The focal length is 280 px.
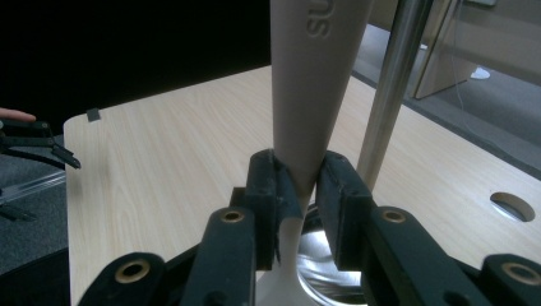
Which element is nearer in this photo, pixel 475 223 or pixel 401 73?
pixel 401 73

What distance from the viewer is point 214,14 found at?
25.42 inches

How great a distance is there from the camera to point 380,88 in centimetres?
20.0

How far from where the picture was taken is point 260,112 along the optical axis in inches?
21.30

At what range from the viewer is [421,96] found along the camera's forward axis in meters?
1.90

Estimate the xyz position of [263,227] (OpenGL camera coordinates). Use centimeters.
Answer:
(-0.2, -2.0, -7.5)

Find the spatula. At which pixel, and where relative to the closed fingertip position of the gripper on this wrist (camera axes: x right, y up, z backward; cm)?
(313, 82), offset (0.2, 2.4, 4.5)

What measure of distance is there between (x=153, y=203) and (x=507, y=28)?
1.79m

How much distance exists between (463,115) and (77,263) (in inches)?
82.69

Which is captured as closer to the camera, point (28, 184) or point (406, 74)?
point (406, 74)

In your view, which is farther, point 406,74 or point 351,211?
point 406,74

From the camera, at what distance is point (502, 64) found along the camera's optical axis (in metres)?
1.43

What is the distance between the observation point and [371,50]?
2554 millimetres

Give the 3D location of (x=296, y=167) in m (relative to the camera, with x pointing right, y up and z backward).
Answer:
(0.009, -0.005, -0.091)

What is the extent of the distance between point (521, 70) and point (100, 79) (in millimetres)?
1813

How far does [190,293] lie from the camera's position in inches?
1.88

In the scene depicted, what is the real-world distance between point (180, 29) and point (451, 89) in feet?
6.79

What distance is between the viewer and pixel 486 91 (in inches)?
78.86
